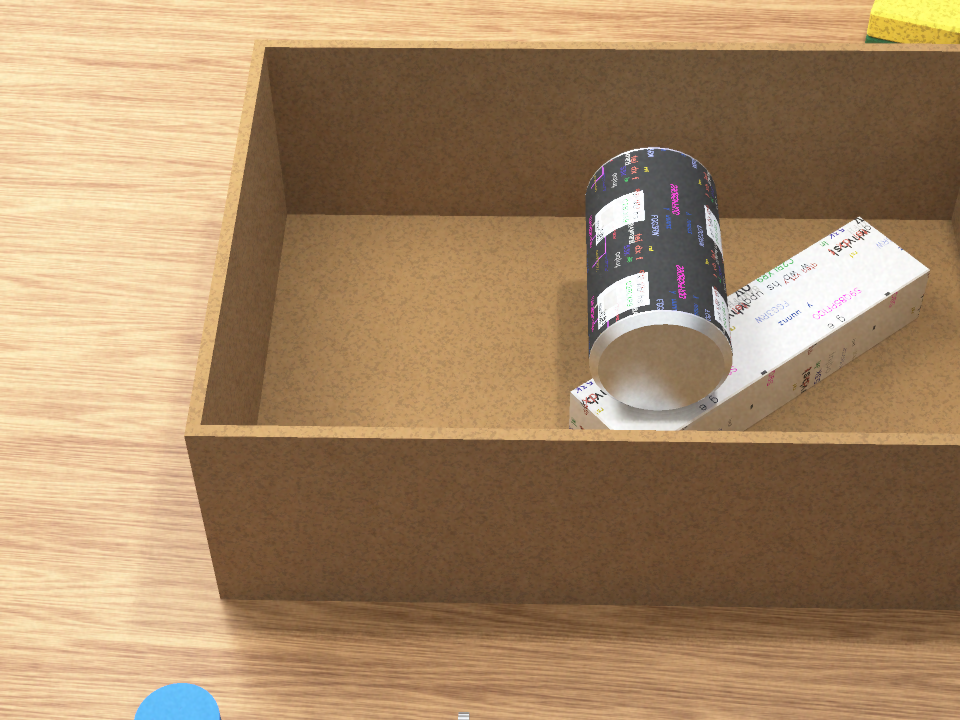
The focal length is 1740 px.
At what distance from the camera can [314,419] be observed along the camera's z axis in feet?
2.855

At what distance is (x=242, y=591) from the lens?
79.8 centimetres

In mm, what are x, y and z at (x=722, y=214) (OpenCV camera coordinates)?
(134, -80, 961)

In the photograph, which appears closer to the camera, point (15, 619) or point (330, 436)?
point (330, 436)

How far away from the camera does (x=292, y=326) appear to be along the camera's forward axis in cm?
91.3

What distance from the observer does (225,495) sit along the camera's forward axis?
0.743 metres

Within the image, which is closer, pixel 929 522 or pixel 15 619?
pixel 929 522

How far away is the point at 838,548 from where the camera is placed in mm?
761

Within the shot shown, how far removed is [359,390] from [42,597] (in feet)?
0.614

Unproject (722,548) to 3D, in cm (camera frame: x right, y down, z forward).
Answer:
(10.7, 8.3, 76.3)

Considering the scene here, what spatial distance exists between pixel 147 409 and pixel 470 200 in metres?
0.213

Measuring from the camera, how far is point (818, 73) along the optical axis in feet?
2.904

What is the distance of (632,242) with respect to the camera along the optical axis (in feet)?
2.661

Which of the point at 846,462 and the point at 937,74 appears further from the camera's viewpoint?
the point at 937,74

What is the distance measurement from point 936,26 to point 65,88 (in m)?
0.525

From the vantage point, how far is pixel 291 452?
28.34 inches

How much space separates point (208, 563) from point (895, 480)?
12.53 inches
